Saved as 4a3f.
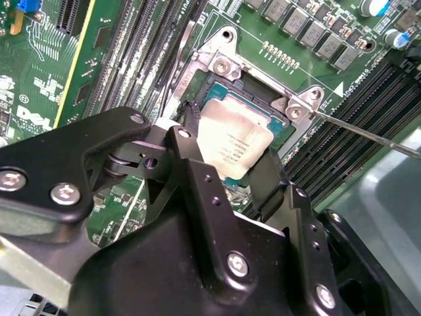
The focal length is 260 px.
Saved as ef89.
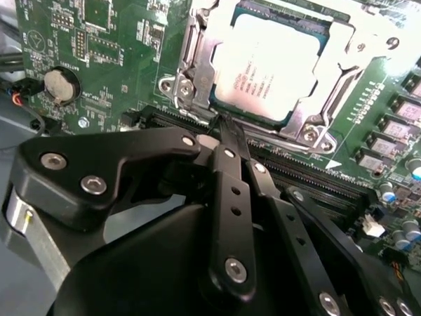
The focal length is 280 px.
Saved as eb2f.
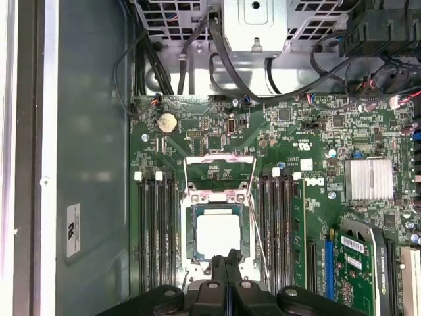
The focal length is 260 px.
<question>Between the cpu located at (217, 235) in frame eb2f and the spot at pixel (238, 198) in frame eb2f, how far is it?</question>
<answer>43 mm.</answer>
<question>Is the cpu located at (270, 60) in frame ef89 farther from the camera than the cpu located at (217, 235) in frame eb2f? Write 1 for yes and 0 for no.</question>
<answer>0</answer>
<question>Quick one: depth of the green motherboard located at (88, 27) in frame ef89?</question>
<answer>150 mm.</answer>
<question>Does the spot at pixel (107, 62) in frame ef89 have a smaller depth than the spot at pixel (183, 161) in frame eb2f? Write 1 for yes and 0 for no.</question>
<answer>1</answer>
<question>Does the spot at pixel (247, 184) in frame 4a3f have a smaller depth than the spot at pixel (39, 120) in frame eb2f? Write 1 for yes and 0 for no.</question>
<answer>0</answer>
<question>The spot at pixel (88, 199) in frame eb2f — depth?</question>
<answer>181 mm.</answer>
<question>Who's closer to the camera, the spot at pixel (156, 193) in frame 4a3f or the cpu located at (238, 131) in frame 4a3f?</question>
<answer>The spot at pixel (156, 193) in frame 4a3f.</answer>
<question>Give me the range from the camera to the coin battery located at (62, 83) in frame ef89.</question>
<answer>168 mm.</answer>
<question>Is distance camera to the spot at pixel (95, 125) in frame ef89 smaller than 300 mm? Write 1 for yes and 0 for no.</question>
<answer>1</answer>
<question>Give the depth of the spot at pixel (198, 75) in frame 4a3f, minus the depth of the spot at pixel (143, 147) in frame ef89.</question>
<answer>40 mm.</answer>
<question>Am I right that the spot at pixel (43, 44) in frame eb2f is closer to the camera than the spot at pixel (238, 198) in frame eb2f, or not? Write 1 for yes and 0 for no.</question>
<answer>1</answer>
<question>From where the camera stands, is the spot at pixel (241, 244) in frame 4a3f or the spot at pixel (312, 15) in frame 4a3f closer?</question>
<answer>The spot at pixel (241, 244) in frame 4a3f.</answer>
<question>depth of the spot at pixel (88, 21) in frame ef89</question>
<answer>148 mm.</answer>
